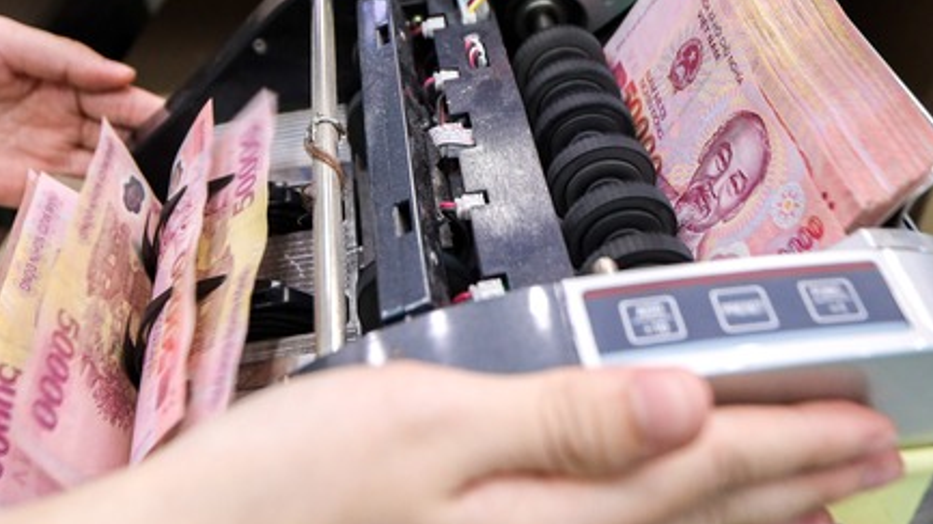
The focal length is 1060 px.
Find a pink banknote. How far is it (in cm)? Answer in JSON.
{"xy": [766, 95], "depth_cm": 37.9}
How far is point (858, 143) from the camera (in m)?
0.343
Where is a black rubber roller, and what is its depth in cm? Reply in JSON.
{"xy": [615, 216], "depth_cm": 38.6}
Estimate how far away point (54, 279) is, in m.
0.414
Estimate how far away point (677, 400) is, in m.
0.281
